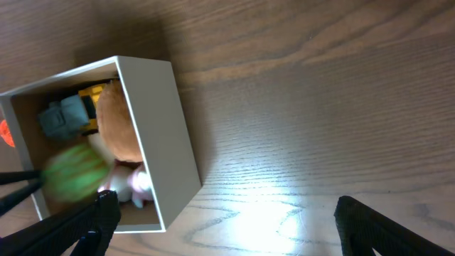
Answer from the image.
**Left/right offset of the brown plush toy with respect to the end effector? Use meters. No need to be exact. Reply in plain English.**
It's 0.12 meters left.

